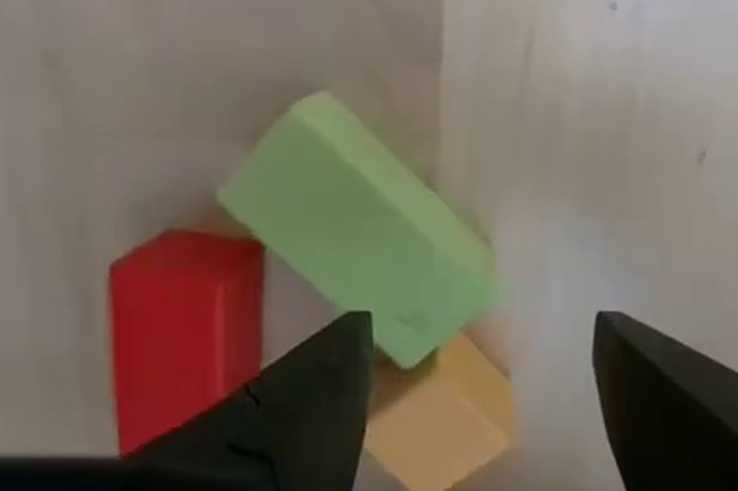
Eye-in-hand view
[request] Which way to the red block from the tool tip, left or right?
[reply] The answer is left.
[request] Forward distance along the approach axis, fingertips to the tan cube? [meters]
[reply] The tan cube is 0.023 m ahead.
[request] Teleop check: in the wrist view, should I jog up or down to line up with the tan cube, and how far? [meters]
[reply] Roughly 0.037 m down.
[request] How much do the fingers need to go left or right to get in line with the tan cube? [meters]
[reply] Roughly 0.007 m to the left.
